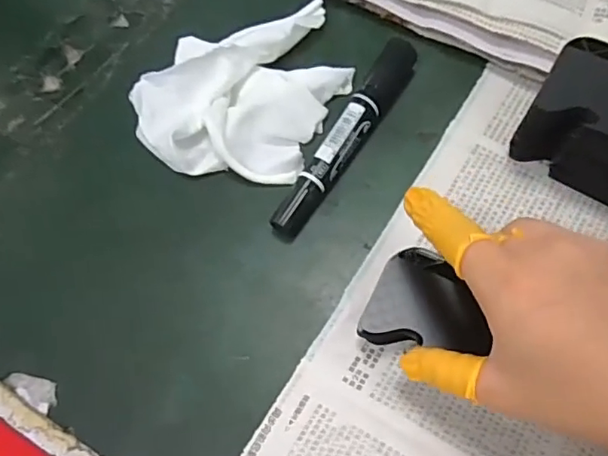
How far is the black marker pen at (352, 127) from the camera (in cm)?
32.4
